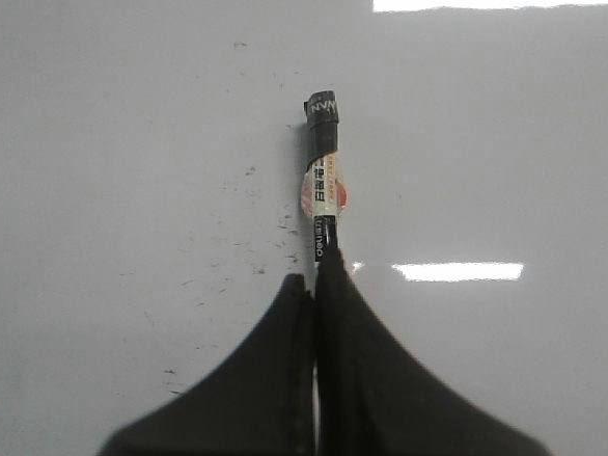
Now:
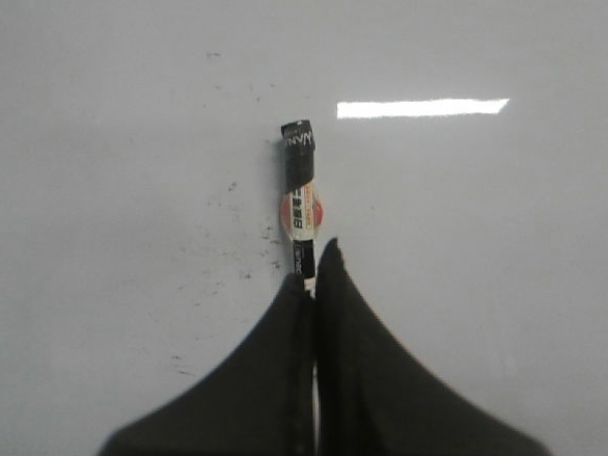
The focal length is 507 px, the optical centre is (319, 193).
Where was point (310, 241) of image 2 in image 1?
[333, 217]
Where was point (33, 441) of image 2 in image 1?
out of view
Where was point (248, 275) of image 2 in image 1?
[261, 270]
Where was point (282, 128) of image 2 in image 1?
[305, 104]
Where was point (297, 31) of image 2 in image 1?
[322, 24]
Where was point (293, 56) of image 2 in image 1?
[317, 46]
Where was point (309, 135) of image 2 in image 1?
[333, 104]
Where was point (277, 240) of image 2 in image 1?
[295, 230]
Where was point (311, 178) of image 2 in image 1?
[335, 150]
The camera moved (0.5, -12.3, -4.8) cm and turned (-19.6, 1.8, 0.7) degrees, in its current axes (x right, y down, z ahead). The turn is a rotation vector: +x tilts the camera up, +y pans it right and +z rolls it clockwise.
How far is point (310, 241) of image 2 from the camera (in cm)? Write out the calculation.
In image 1: (333, 217)
Lens distortion: small
Without the rotation = (333, 217) rotated by (19.6, -1.8, -0.7) degrees = (316, 39)
Disparity in y = 39 - 241 = -202 px
Pixels from centre = 39 - 193 = -154 px
Depth = (focal length × move down - pixels from centre × move ahead) / disparity = (507 × (-12.3) - (-154) × (-4.8)) / (-202) = (-6236.1 - 739.2) / (-202) = -6975.3 / (-202) = 34.5 cm
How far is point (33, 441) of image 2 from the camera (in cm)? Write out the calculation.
In image 1: out of view, so can't triangulate
Depth ≈ 38.6 cm
